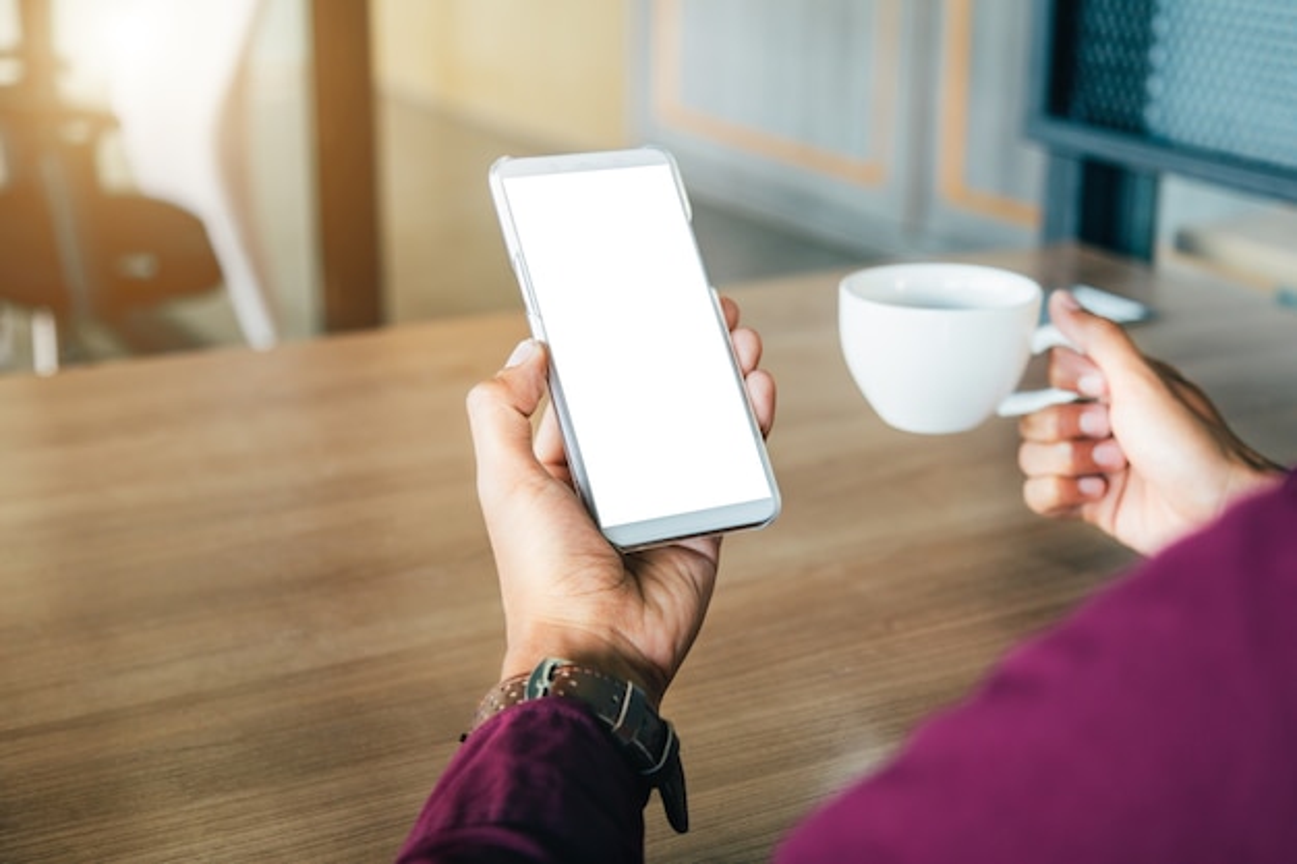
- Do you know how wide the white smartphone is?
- 2.9 inches
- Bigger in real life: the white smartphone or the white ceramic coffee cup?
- the white smartphone
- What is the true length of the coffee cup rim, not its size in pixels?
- 3.5 inches
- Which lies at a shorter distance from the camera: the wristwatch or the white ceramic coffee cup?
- the wristwatch
